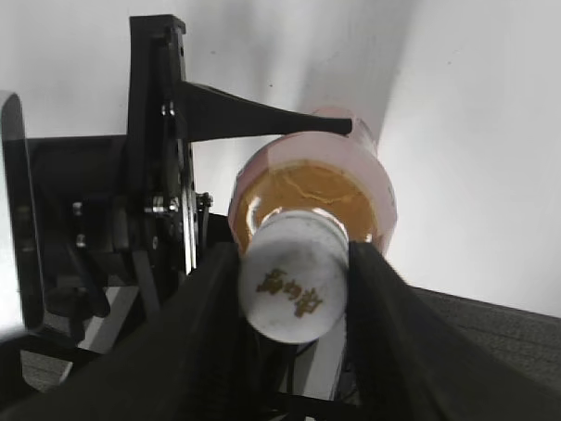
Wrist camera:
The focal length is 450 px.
Measure the gap from the fingertips to the white cap. Answer in mm. No need to be exact. Just the number.

10

Report the horizontal and vertical correction that brings the gripper in line with the bottle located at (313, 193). Answer in mm. No need to be exact. Just the number. Use signs: + is right and down.

+7, -9

How deep is the bottle relative to the fingertips, in the gripper's pointing direction? Answer in mm. No need to be exact. Just the number.

33

